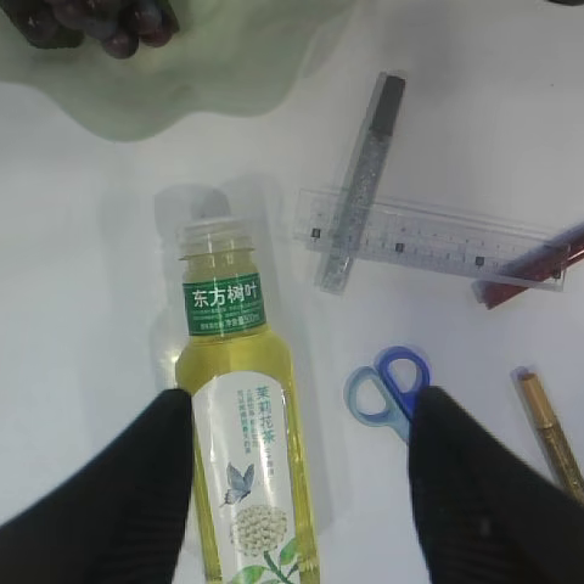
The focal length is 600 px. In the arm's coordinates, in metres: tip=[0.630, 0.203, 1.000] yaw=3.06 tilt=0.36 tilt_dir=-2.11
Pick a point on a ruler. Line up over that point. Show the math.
Ruler: at (432, 237)
Where the gripper would land: (238, 317)
Error right in the image ≈ 0.120 m
Error up in the image ≈ 0.042 m
Image right, in the arm's axes = (cos(yaw), sin(yaw)) = (cos(3.06), sin(3.06)) = (-0.997, 0.082)
Image up, in the arm's axes = (-sin(yaw), cos(yaw)) = (-0.082, -0.997)
Move = error right × image right + error up × image up = 0.120 × (-0.997, 0.082) + 0.042 × (-0.082, -0.997) = (-0.123, -0.032) m
New position = tip + move = (0.630, 0.203) + (-0.123, -0.032) = (0.507, 0.171) m
Distance to move = √((-0.123)² + (-0.032)²) = 0.127 m
Lined up before moving (within 0.02 m)? 0.127 ≥ 0.02, so no
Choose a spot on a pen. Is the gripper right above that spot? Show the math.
Pen: at (549, 428)
Where the gripper would land: (238, 317)
Error right in the image ≈ 0.193 m
Error up in the image ≈ -0.075 m
Image right, in the arm's axes = (cos(yaw), sin(yaw)) = (cos(3.06), sin(3.06)) = (-0.997, 0.082)
Image up, in the arm's axes = (-sin(yaw), cos(yaw)) = (-0.082, -0.997)
Move = error right × image right + error up × image up = 0.193 × (-0.997, 0.082) + (-0.075) × (-0.082, -0.997) = (-0.186, 0.091) m
New position = tip + move = (0.630, 0.203) + (-0.186, 0.091) = (0.444, 0.294) m
Distance to move = √((-0.186)² + 0.091²) = 0.207 m
Lined up (within 0.02 m)? 0.207 ≥ 0.02, so no
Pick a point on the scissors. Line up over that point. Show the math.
Scissors: at (400, 402)
Where the gripper would land: (238, 317)
Error right in the image ≈ 0.100 m
Error up in the image ≈ -0.057 m
Image right, in the arm's axes = (cos(yaw), sin(yaw)) = (cos(3.06), sin(3.06)) = (-0.997, 0.082)
Image up, in the arm's axes = (-sin(yaw), cos(yaw)) = (-0.082, -0.997)
Move = error right × image right + error up × image up = 0.100 × (-0.997, 0.082) + (-0.057) × (-0.082, -0.997) = (-0.095, 0.065) m
New position = tip + move = (0.630, 0.203) + (-0.095, 0.065) = (0.535, 0.268) m
Distance to move = √((-0.095)² + 0.065²) = 0.115 m
Lined up before moving (within 0.02 m)? 0.115 ≥ 0.02, so no
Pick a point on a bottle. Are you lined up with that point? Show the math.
Bottle: at (235, 365)
Where the gripper would land: (238, 317)
Error right in the image ≈ -0.002 m
Error up in the image ≈ -0.021 m
Image right, in the arm's axes = (cos(yaw), sin(yaw)) = (cos(3.06), sin(3.06)) = (-0.997, 0.082)
Image up, in the arm's axes = (-sin(yaw), cos(yaw)) = (-0.082, -0.997)
Move = error right × image right + error up × image up = -0.002 × (-0.997, 0.082) + (-0.021) × (-0.082, -0.997) = (0.004, 0.021) m
New position = tip + move = (0.630, 0.203) + (0.004, 0.021) = (0.634, 0.224) m
Distance to move = √(0.004² + 0.021²) = 0.021 m
Lined up (within 0.02 m)? 0.021 ≥ 0.02, so no
